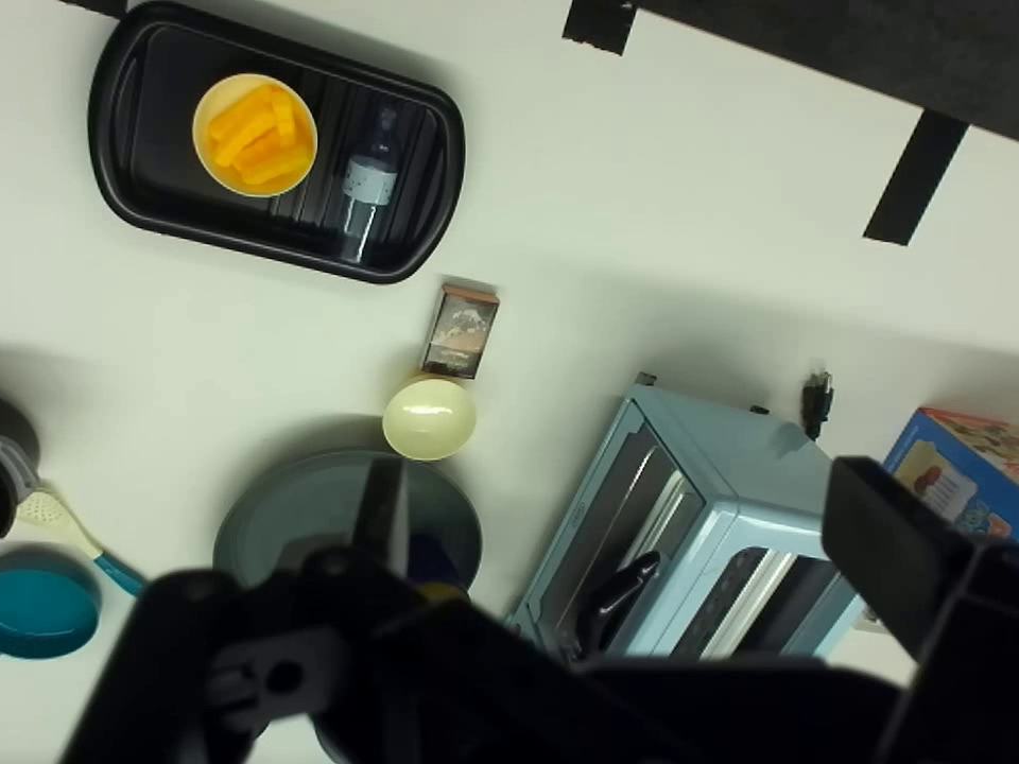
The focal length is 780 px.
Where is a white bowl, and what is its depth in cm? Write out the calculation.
Pixel: (225, 93)
Opposite edges: (212, 178), (297, 93)
Size in the image = sqrt((297 - 212)^2 + (178 - 93)^2) = 120 px
True size ≈ 8.3 cm
Depth = focal length * true size / size in the image = 780 * 8.3 / 120 = 54.0 cm
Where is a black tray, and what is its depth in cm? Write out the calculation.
Pixel: (144, 128)
Opposite edges: (90, 95), (456, 203)
Size in the image = sqrt((456 - 90)^2 + (203 - 95)^2) = 382 px
True size ≈ 25.7 cm
Depth = focal length * true size / size in the image = 780 * 25.7 / 382 = 52.5 cm
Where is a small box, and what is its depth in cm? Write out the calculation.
Pixel: (462, 332)
Opposite edges: (446, 378), (473, 282)
Size in the image = sqrt((473 - 446)^2 + (378 - 282)^2) = 100 px
True size ≈ 8.7 cm
Depth = focal length * true size / size in the image = 780 * 8.7 / 100 = 67.9 cm
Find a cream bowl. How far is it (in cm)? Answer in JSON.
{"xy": [429, 419], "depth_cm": 68.3}
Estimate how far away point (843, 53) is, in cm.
137.7
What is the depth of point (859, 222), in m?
0.686
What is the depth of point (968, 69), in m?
1.449
